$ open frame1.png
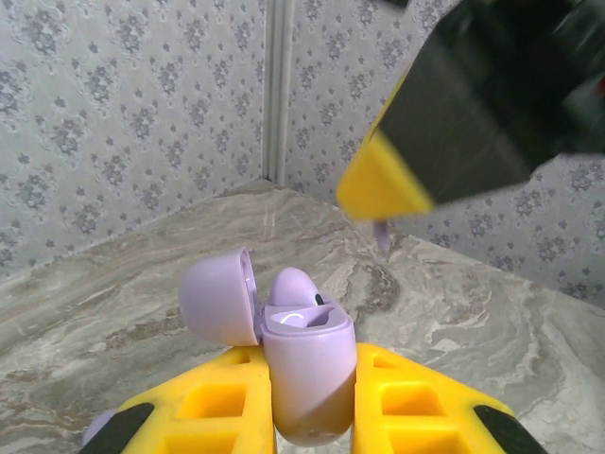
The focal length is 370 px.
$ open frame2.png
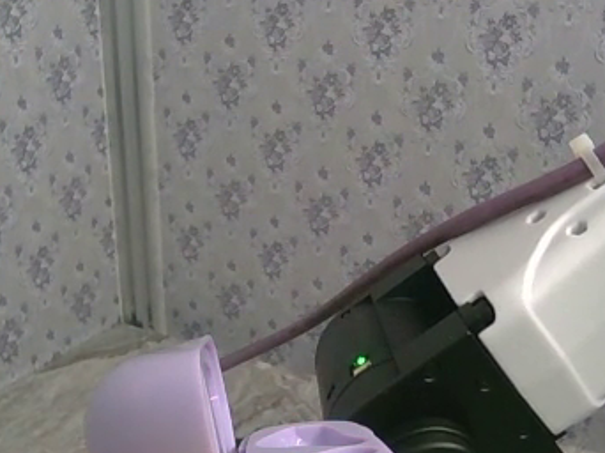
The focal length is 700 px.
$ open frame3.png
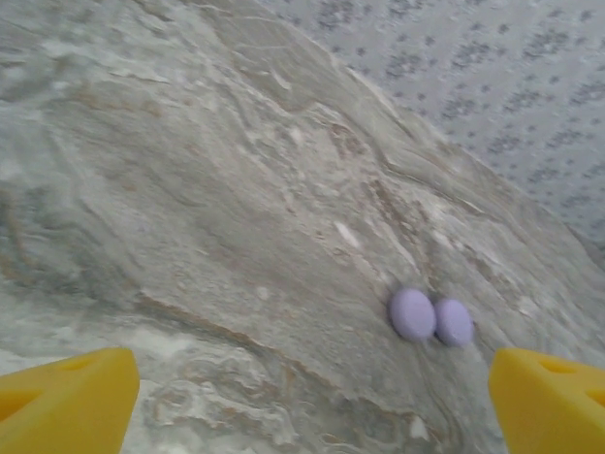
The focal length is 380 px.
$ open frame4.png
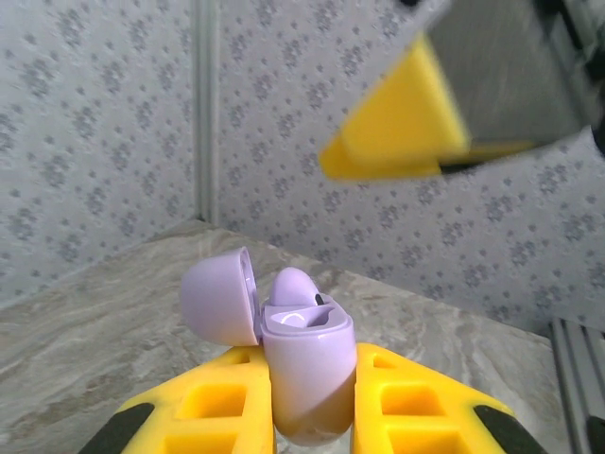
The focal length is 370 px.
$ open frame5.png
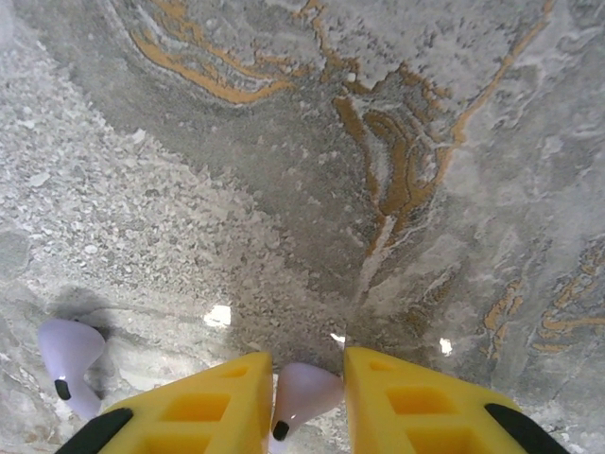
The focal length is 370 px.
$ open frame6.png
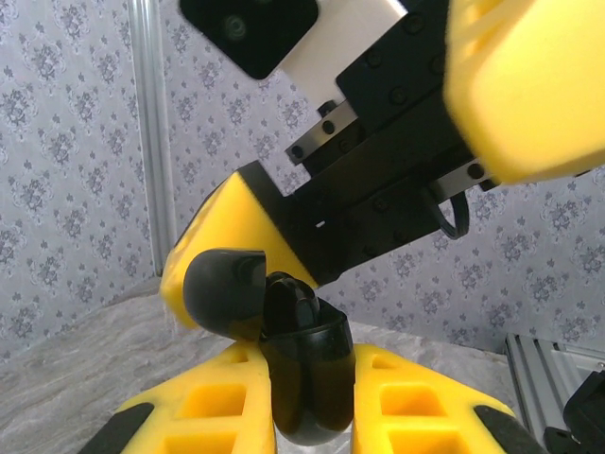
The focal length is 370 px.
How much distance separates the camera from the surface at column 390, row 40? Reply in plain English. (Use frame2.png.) The surface at column 390, row 40 sits about 0.700 m away.
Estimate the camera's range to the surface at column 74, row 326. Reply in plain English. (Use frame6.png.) Roughly 0.630 m.
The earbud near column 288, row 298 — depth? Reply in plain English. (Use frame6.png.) 0.079 m or so.
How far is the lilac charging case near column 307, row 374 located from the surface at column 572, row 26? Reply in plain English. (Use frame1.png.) Around 0.116 m, point to point.
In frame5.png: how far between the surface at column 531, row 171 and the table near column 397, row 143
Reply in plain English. approx 0.028 m
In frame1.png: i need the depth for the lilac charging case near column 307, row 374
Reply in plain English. 0.073 m from the camera.
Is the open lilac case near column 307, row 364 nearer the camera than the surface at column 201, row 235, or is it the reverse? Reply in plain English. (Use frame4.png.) It's the open lilac case near column 307, row 364.
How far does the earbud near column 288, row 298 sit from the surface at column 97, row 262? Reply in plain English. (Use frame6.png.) Around 0.738 m.
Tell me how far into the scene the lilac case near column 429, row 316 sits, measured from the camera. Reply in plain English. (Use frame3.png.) Roughly 0.356 m from the viewpoint.
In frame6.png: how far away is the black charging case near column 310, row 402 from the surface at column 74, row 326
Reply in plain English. Just about 0.697 m.
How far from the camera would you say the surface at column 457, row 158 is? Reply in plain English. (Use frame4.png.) The surface at column 457, row 158 sits about 0.111 m away.
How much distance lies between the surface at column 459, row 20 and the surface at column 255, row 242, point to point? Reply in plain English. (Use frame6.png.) Close to 0.097 m.
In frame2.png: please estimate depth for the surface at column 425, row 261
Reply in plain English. The camera is 0.245 m from the surface at column 425, row 261.
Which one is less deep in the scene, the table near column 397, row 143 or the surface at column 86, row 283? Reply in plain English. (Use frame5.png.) The table near column 397, row 143 is closer.
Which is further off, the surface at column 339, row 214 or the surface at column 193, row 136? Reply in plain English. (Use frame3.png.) It's the surface at column 339, row 214.
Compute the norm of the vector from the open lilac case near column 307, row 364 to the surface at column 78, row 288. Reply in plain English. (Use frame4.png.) I'd say 0.605 m.
